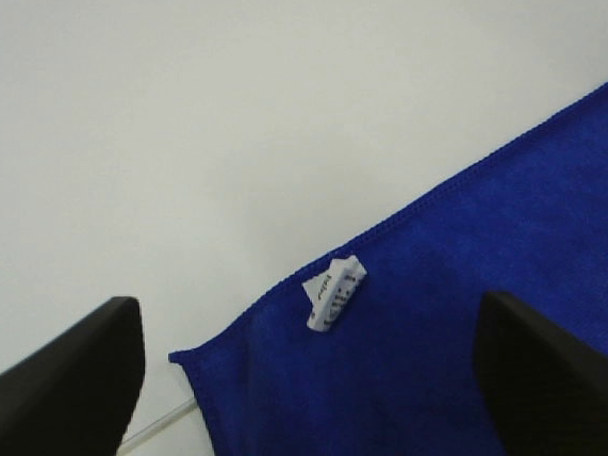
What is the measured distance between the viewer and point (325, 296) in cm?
21.9

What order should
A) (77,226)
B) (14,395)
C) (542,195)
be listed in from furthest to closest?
(77,226) > (542,195) > (14,395)

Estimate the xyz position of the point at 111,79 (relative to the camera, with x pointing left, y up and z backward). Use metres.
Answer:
(0.128, 0.099, -0.346)

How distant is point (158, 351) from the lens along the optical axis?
8.84 inches

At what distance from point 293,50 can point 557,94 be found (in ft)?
0.50

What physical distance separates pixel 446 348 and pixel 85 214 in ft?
0.64

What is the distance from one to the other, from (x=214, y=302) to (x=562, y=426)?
0.16m

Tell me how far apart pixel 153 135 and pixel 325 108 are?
0.10m

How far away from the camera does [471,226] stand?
0.22 m

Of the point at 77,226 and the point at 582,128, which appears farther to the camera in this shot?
the point at 77,226

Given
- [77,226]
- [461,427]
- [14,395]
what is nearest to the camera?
[14,395]

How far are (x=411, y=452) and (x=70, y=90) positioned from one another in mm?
305

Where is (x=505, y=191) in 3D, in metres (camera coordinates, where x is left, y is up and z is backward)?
(-0.087, 0.016, -0.227)

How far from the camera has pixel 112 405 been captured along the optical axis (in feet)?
0.35

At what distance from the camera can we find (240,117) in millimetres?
294

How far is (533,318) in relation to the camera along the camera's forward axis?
4.13 inches

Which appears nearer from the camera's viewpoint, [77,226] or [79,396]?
[79,396]

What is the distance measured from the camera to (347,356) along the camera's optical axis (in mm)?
204

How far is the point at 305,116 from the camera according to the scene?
281 millimetres

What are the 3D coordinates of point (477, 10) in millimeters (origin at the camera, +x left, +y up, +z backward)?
(-99, 124, -294)

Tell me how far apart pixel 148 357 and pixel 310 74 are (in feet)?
0.57

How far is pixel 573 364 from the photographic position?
8.8 cm

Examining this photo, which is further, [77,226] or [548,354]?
[77,226]
